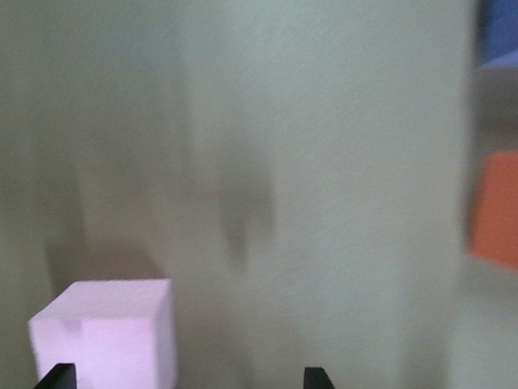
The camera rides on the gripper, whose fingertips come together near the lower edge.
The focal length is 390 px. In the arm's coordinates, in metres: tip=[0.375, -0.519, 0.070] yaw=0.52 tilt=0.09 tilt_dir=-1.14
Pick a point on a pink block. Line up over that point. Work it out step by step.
Pink block: pixel (111, 328)
Spot straight below the gripper: (199, 319)
Error right in the picture ≈ -0.037 m
Error up in the picture ≈ 0.021 m, ignoring height (the point only appears below the landing spot because of the viewpoint)
Picture right, in the arm's axes = (cos(yaw), sin(yaw)) = (cos(0.52), sin(0.52)) = (0.868, 0.497)
Picture up, in the arm's axes = (-sin(yaw), cos(yaw)) = (-0.497, 0.868)
Move = error right × picture right + error up × picture up = -0.037 × (0.868, 0.497) + 0.021 × (-0.497, 0.868) = (-0.043, 0.000) m
Goal = tip + move = (0.375, -0.519) + (-0.043, 0.000) = (0.332, -0.519) m
Length of the move = √((-0.043)² + 0.000²) = 0.043 m
Lined up before the move (within 0.02 m)? 0.043 ≥ 0.02, so no
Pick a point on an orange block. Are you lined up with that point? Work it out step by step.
Orange block: pixel (501, 231)
Spot straight below the gripper: (199, 319)
Error right in the picture ≈ 0.164 m
Error up in the picture ≈ 0.056 m
Picture right, in the arm's axes = (cos(yaw), sin(yaw)) = (cos(0.52), sin(0.52)) = (0.868, 0.497)
Picture up, in the arm's axes = (-sin(yaw), cos(yaw)) = (-0.497, 0.868)
Move = error right × picture right + error up × picture up = 0.164 × (0.868, 0.497) + 0.056 × (-0.497, 0.868) = (0.115, 0.130) m
Goal = tip + move = (0.375, -0.519) + (0.115, 0.130) = (0.490, -0.389) m
Length of the move = √(0.115² + 0.130²) = 0.174 m
Lined up (within 0.02 m)? 0.174 ≥ 0.02, so no
